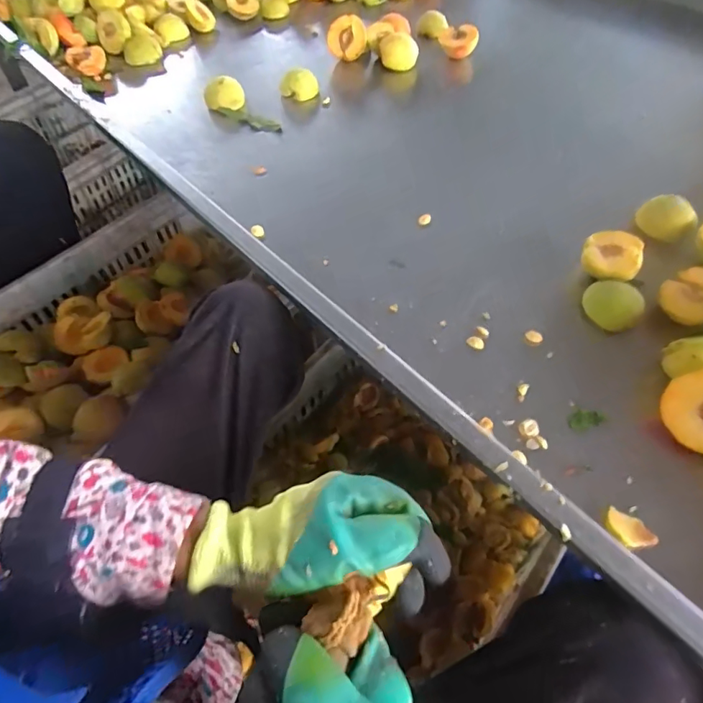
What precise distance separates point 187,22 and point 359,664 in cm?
110.1

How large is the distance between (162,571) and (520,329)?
1.274ft

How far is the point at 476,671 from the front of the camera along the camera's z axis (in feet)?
1.070

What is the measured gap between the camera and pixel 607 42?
86.0cm

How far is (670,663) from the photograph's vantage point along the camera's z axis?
0.956 feet

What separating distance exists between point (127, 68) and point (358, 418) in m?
0.753

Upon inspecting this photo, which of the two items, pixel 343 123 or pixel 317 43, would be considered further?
pixel 317 43

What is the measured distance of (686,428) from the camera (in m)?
0.413

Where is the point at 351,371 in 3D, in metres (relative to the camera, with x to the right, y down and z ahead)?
(0.000, 0.027, 0.665)

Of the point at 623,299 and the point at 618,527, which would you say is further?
the point at 623,299

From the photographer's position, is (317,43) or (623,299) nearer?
(623,299)

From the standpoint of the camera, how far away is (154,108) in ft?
2.884

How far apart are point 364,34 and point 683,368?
752mm

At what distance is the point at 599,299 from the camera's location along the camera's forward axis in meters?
0.510

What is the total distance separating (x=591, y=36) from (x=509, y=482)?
2.956 ft

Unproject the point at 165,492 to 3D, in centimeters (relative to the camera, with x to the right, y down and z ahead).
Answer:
(-11.3, 8.6, 30.3)

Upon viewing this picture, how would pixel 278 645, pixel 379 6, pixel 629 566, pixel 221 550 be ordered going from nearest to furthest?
pixel 278 645
pixel 221 550
pixel 629 566
pixel 379 6

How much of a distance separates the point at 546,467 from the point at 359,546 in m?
0.215

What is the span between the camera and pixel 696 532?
0.379m

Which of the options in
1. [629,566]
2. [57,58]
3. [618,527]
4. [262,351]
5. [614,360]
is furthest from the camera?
[57,58]

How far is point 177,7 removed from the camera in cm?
94.7

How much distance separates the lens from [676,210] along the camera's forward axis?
56.7 cm

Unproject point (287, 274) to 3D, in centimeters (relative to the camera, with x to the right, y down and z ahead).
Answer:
(-6.3, -7.5, 48.7)
